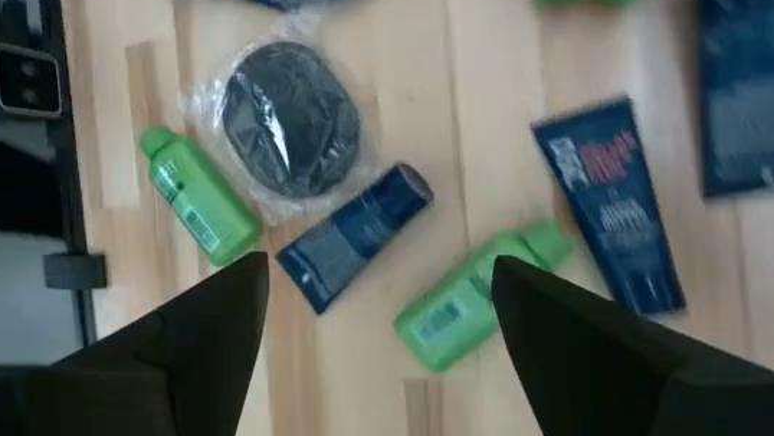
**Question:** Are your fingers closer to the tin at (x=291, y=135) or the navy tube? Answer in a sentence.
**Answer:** It's the navy tube.

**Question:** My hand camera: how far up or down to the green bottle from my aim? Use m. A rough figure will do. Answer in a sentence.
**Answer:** Jog 0.08 metres down.

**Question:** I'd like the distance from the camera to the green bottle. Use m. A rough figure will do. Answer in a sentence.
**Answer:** I'd say 0.23 metres.

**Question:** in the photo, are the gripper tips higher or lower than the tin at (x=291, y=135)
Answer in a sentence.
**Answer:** In the photo, the gripper tips appear lower than the tin at (x=291, y=135).

